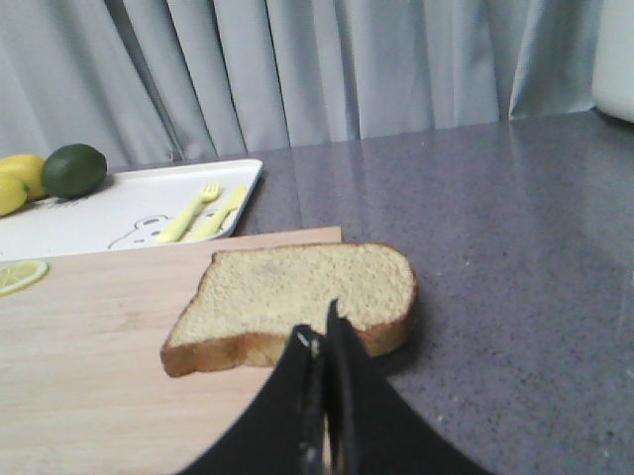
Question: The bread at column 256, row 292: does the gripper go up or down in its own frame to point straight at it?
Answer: The gripper should go down.

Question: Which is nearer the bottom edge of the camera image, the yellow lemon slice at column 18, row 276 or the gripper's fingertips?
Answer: The gripper's fingertips are closer to the bottom edge than the yellow lemon slice at column 18, row 276.

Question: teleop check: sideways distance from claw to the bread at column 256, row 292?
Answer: Close to 4.0 centimeters left.

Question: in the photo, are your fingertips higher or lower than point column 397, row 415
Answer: The fingertips are higher in the photo.

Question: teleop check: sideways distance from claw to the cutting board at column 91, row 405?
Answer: Close to 12.0 centimeters left.

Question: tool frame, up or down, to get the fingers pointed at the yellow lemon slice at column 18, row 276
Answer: You'd move down.

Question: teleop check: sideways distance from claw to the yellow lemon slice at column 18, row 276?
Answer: Close to 25.0 centimeters left.

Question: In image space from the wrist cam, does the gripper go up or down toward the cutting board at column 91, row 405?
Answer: Direction: down.

